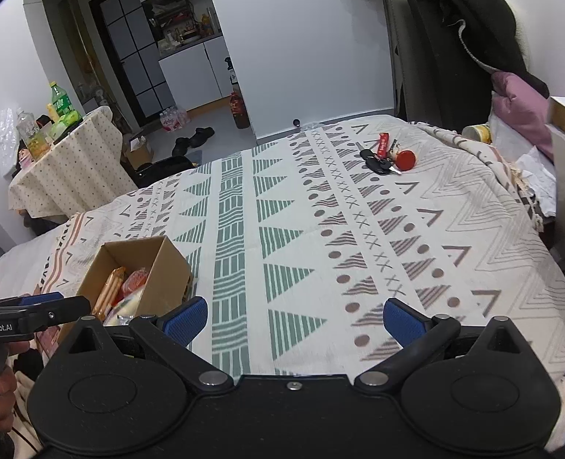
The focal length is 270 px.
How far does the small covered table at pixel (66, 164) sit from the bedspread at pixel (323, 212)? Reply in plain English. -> The distance is about 37.4 inches.
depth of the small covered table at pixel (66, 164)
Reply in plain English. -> Depth: 30.1 inches.
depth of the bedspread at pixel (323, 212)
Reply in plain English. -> About 18.4 inches from the camera.
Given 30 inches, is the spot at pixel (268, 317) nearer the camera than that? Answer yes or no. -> yes
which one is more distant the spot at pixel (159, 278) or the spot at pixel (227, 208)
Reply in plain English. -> I think the spot at pixel (227, 208).
